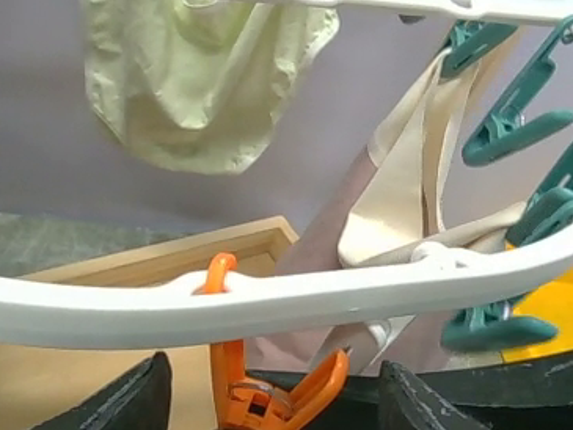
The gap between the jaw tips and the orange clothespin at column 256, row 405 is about 2.1 cm.
